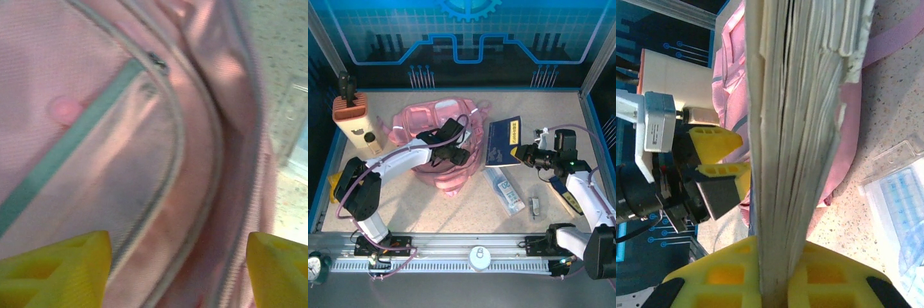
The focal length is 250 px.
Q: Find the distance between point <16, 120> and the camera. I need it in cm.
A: 13.1
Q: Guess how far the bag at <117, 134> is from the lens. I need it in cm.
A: 12.1
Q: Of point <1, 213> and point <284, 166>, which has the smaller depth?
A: point <1, 213>
